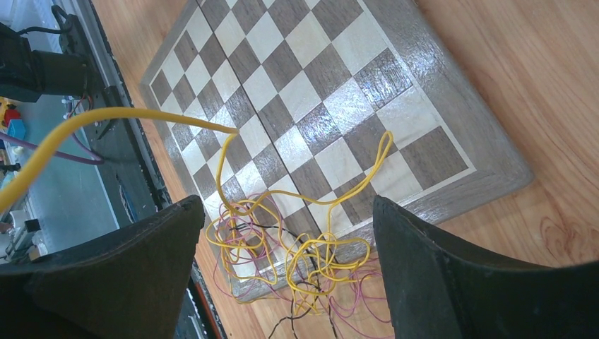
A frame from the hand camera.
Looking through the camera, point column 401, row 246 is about ten centimetres away.
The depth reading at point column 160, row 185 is forty-three centimetres.
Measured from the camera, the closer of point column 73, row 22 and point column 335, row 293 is point column 335, row 293.
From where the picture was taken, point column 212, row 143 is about thirty-one centimetres away.
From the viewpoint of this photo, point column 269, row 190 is twenty-seven centimetres away.
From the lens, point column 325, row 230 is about twenty-four centimetres away.
